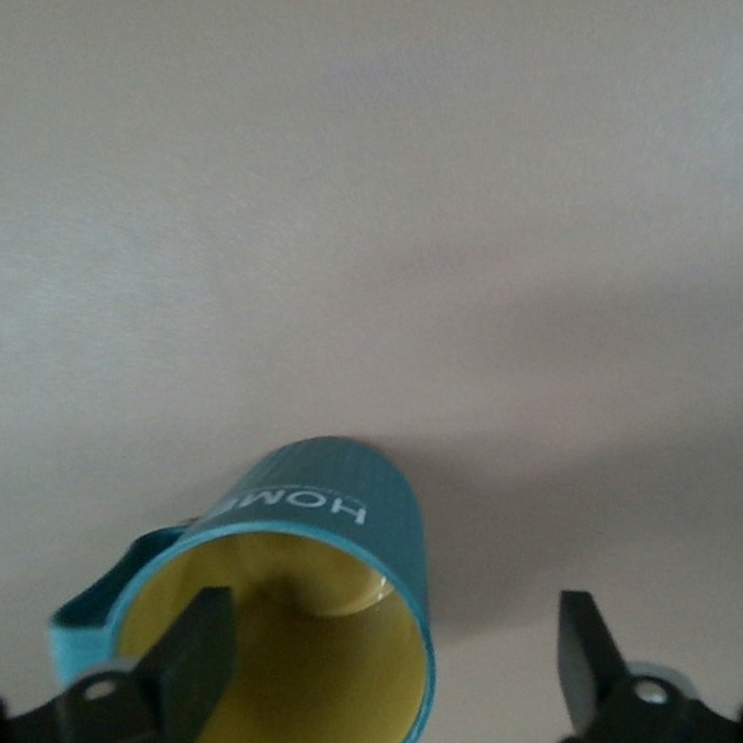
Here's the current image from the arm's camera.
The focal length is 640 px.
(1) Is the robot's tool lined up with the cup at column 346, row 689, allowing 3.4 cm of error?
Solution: nope
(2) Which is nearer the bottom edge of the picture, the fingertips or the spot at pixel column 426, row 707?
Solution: the spot at pixel column 426, row 707
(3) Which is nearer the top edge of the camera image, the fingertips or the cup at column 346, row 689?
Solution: the fingertips
